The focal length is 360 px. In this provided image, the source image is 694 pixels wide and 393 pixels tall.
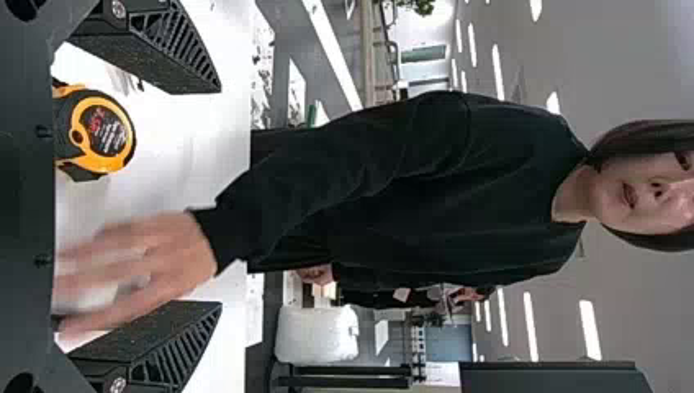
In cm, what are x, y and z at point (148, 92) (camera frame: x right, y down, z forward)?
(-24.6, -12.3, 42.4)

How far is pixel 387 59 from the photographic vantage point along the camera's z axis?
849.2 cm

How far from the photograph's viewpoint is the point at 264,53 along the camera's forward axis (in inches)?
102.46

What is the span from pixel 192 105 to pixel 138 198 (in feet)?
0.564

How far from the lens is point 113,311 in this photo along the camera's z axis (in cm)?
32.0

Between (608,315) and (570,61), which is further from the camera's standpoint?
(570,61)

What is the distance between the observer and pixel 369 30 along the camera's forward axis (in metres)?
7.607

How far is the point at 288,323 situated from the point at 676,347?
8.850 ft

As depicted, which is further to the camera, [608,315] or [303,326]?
[608,315]

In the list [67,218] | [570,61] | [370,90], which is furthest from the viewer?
[370,90]

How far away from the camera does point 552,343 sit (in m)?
4.952

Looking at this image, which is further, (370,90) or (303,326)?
(370,90)

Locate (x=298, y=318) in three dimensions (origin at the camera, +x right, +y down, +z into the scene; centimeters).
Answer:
(-36.5, 83.9, 241.0)

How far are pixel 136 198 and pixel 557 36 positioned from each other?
5051 mm

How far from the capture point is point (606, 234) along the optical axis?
130.99 inches

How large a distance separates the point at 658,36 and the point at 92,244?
3426 millimetres

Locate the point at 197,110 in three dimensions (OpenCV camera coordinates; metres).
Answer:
(-0.227, -0.123, 0.517)

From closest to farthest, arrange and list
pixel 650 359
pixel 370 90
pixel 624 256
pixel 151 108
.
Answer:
pixel 151 108 < pixel 650 359 < pixel 624 256 < pixel 370 90

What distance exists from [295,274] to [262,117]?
50.16 inches

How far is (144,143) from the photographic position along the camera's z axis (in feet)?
1.354

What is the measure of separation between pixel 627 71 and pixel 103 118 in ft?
12.002

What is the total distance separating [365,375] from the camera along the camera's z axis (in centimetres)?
265.8

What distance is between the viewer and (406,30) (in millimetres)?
10079
